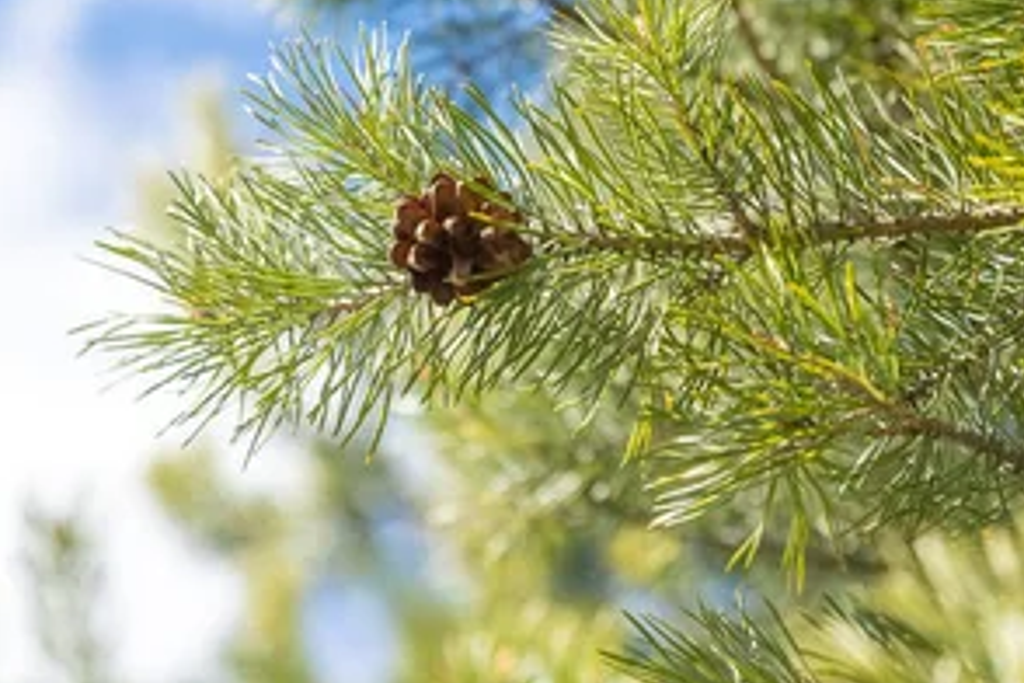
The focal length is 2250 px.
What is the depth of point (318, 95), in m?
0.701
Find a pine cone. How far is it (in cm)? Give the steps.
Pixel: (458, 238)
Edge pixels: (395, 242), (527, 242)
Size in pixels = 527 - 395 = 132 px
True size ≈ 4.0 cm
Distance from the camera = focal length · true size / size in pixels = 2250 · 4.0 / 132 = 68.2 cm
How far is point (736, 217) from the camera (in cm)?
67.4
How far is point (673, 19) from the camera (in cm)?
66.2
